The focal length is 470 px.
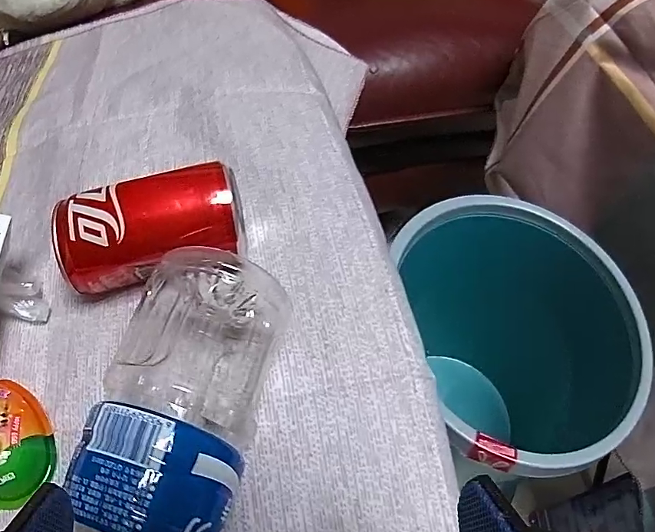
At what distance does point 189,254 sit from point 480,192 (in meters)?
0.725

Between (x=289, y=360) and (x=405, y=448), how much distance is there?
7.0 cm

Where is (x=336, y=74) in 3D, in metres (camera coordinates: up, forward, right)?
(0.242, 0.561, 0.017)

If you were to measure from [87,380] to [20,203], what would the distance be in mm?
168

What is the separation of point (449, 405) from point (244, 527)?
41.6 cm

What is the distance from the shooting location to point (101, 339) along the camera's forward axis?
0.225 metres

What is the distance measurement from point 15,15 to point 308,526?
28.29 inches

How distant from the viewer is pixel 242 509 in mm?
180

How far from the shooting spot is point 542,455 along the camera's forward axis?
26.2 cm

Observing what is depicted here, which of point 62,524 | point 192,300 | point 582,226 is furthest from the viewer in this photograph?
point 582,226

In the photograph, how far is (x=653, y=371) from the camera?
1.144 ft

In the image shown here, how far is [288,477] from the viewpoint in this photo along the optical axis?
0.190 m

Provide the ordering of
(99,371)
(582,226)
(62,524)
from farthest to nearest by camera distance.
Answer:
(582,226), (99,371), (62,524)

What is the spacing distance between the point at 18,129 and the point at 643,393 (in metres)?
0.556

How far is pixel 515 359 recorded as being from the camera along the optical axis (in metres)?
0.513

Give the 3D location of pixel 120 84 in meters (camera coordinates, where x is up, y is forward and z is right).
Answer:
(0.173, 0.380, -0.180)

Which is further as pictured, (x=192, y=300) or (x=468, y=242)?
(x=468, y=242)

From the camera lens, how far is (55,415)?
19.8 cm

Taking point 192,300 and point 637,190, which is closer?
point 192,300

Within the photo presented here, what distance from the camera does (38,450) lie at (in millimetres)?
174

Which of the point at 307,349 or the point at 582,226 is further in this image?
the point at 582,226

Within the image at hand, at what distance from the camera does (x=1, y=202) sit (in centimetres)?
29.2

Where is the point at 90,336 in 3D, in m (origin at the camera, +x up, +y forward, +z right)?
(-0.034, 0.226, -0.125)
